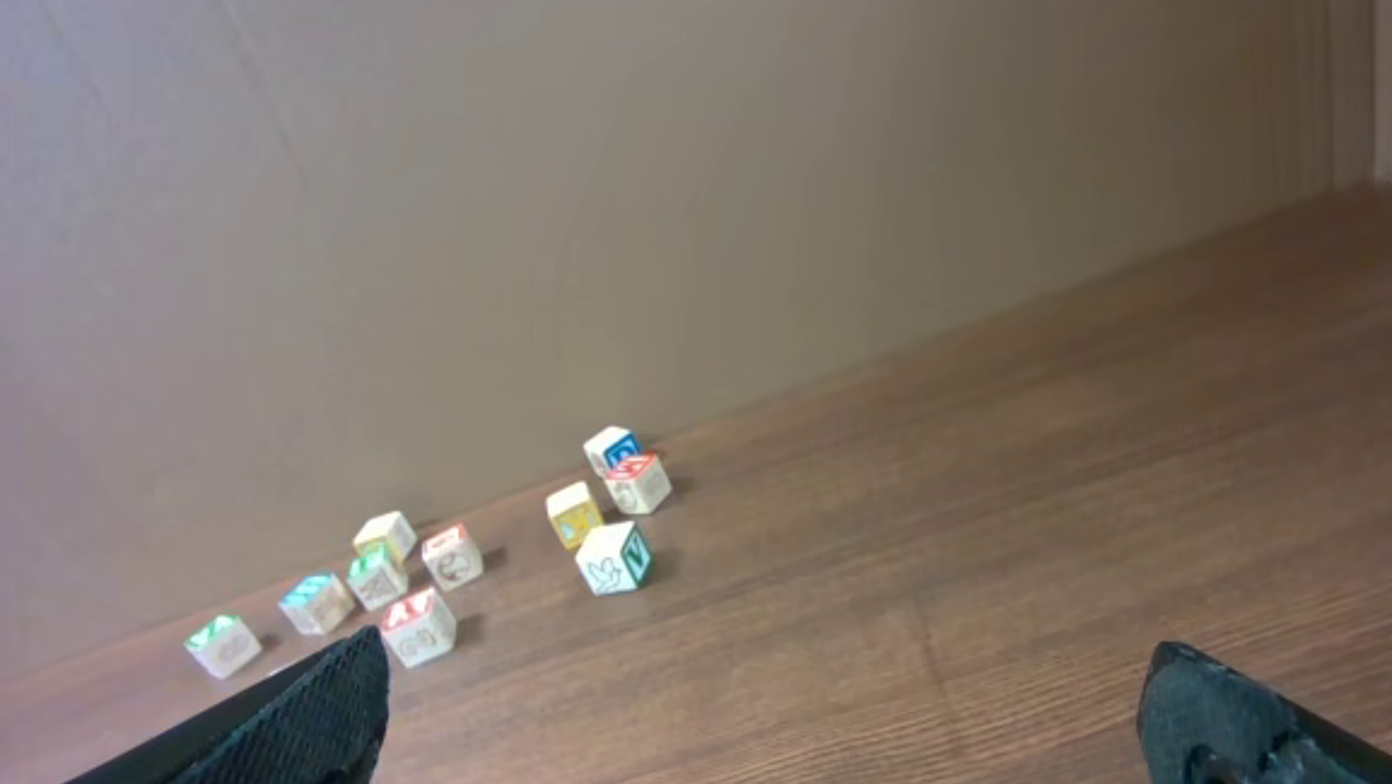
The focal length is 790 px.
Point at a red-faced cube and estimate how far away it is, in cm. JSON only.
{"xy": [635, 478], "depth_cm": 53.1}
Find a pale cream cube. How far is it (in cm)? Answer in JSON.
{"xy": [389, 534], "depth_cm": 59.5}
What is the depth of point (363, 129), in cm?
53.1
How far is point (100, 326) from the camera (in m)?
0.565
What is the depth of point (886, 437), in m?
0.517
